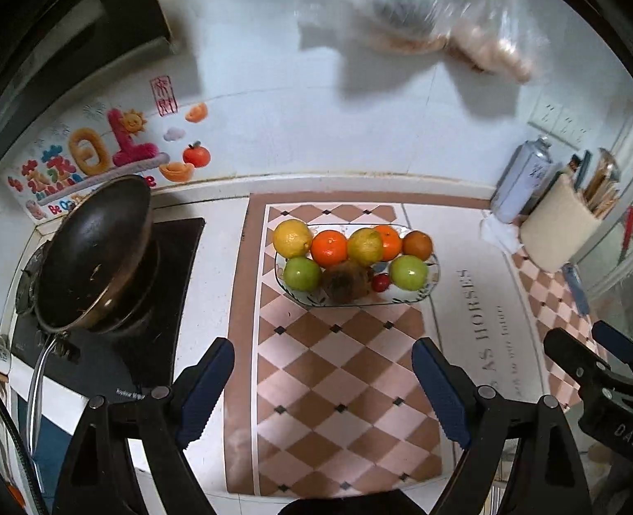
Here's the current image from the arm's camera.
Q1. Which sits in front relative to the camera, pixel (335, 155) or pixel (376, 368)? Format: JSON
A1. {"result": "pixel (376, 368)"}

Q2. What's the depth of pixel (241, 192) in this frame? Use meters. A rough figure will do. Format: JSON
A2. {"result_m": 0.52}

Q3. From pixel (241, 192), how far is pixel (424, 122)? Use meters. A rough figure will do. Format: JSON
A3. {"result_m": 0.40}

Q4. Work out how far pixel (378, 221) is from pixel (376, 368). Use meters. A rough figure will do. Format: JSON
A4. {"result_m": 0.28}

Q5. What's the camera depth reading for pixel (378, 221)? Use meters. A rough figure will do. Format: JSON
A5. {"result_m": 0.49}

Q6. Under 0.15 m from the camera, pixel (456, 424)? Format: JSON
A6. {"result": true}

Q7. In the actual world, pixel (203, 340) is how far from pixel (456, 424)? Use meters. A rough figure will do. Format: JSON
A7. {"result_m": 0.37}

